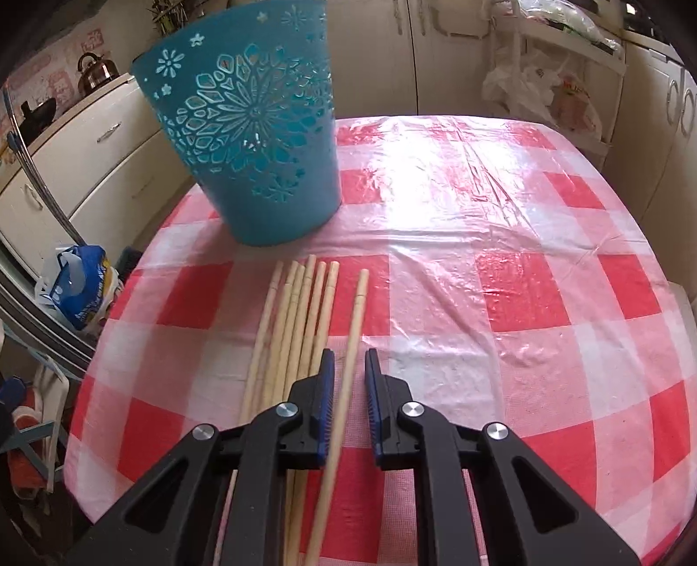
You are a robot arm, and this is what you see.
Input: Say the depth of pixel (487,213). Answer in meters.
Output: 0.181 m.
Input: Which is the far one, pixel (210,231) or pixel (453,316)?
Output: Pixel (210,231).
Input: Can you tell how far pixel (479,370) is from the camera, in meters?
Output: 0.117 m.
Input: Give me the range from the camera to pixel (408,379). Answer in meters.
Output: 0.121 m.
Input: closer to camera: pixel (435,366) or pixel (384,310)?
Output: Pixel (435,366).
